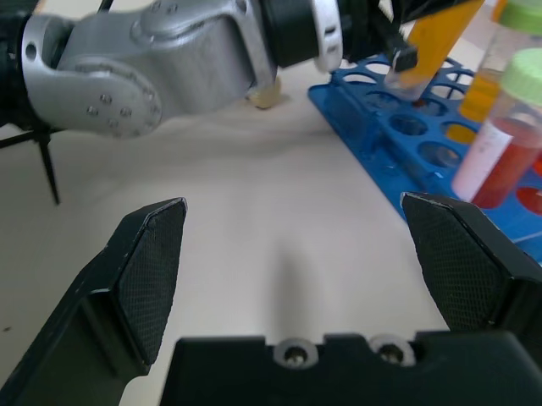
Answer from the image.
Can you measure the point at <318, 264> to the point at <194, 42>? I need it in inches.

approx. 5 inches

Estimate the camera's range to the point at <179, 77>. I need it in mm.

approx. 164 millimeters

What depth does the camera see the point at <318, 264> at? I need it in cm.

approx. 20 centimeters

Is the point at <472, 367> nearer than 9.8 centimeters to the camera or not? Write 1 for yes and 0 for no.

1

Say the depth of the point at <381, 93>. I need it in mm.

approx. 267 millimeters

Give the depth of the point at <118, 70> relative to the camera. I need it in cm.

approx. 16 centimeters

